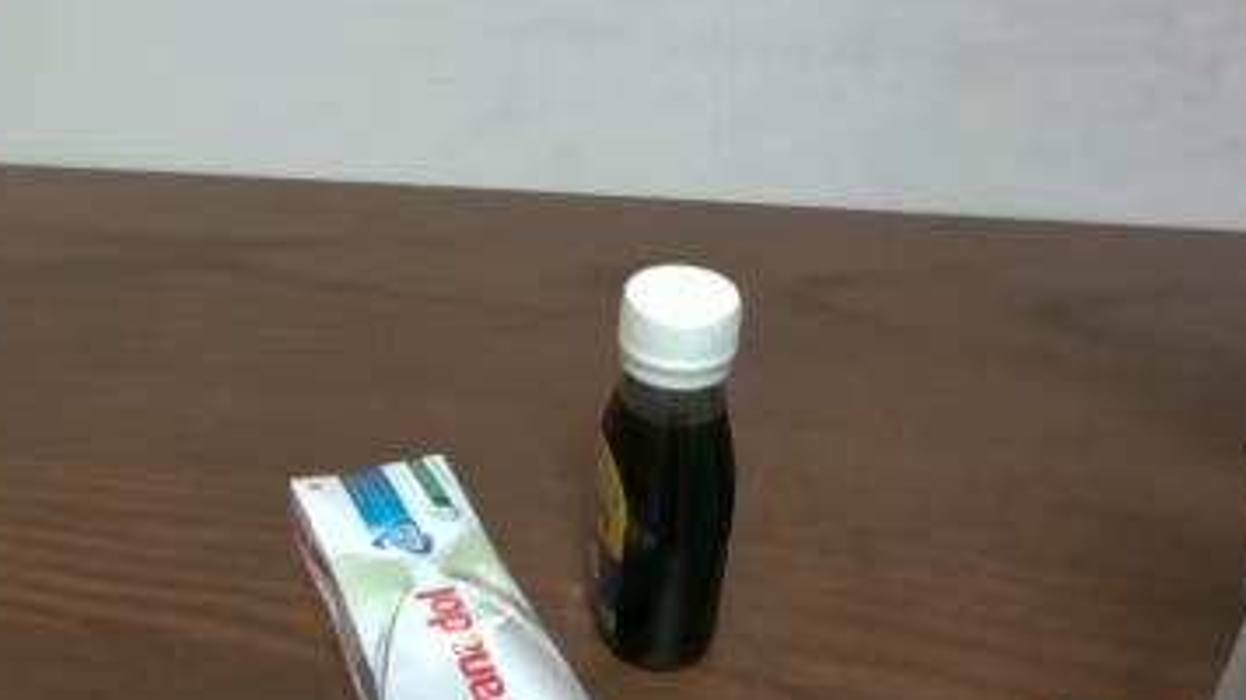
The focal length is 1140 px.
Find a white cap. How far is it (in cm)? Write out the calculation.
Location: (684, 302)
Opposite edges: (680, 267), (680, 390)
Apparent size = 390 − 267 = 123 px
Real size ≈ 3.1 cm
Distance = focal length × real size / apparent size = 1140 × 3.1 / 123 = 28.7 cm
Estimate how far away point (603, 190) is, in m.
0.597
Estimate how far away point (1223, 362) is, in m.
0.466
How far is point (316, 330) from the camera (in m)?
0.488
